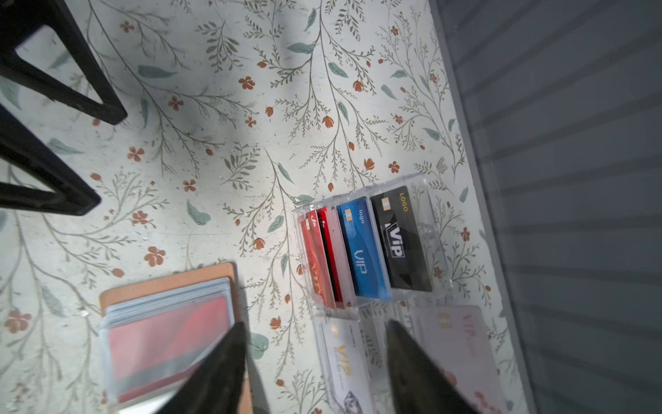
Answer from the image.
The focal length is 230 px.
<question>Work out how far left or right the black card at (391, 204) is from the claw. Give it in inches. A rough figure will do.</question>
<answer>3 inches to the right</answer>
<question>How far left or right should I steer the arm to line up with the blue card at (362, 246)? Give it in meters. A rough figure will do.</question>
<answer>0.04 meters to the right</answer>
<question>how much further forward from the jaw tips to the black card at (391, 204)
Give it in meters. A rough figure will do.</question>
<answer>0.13 meters</answer>
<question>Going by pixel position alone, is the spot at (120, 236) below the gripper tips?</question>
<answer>no</answer>
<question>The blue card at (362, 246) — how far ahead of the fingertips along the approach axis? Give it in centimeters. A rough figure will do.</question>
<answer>12 centimeters</answer>
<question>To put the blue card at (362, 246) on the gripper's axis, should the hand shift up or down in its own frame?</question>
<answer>down</answer>
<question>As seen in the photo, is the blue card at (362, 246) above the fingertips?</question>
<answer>yes</answer>
